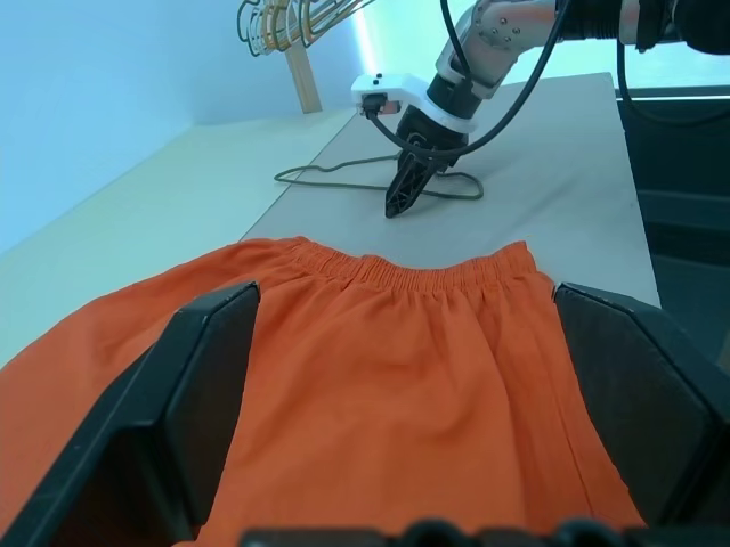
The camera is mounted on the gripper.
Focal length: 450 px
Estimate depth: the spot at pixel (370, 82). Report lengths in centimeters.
42.2

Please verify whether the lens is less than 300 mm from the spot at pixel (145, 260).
no

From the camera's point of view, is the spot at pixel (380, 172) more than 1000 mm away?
no

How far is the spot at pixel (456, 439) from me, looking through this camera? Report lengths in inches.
8.9

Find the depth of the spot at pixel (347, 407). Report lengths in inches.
10.4

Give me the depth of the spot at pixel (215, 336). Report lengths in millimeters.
76

